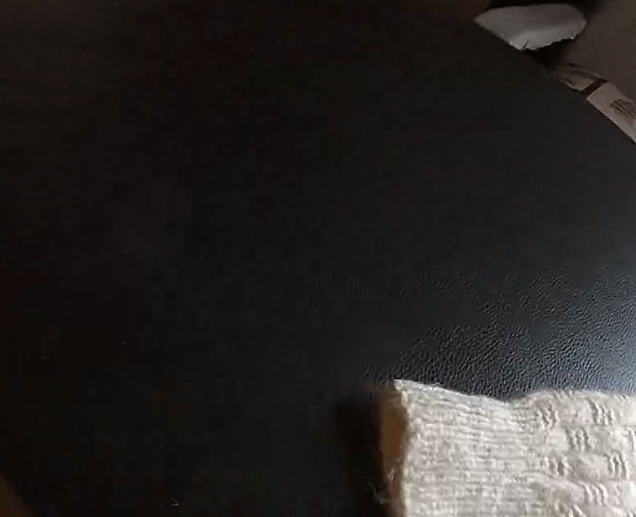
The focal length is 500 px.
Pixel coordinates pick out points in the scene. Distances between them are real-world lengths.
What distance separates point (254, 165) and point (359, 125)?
3.07 inches

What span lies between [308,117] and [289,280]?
0.120 meters

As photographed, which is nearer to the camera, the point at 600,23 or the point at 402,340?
the point at 402,340

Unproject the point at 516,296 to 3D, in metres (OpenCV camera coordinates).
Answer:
(0.102, 0.016, 0.248)

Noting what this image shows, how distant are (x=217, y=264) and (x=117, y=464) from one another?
3.69 inches

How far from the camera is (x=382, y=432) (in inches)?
7.14

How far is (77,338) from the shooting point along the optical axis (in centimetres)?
18.1

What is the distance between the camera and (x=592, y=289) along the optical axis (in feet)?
0.888

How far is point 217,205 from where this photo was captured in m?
0.237

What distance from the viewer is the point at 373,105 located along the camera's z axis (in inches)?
12.58

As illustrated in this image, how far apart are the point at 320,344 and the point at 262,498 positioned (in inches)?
2.67

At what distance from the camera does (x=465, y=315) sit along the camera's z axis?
0.232 meters

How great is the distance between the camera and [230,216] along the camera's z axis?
0.235m

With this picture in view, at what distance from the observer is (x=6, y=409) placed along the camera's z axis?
15.8 cm

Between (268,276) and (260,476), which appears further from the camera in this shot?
(268,276)

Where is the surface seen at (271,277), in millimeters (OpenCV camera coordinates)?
(-20, 8, 219)

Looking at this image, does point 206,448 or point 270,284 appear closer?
point 206,448
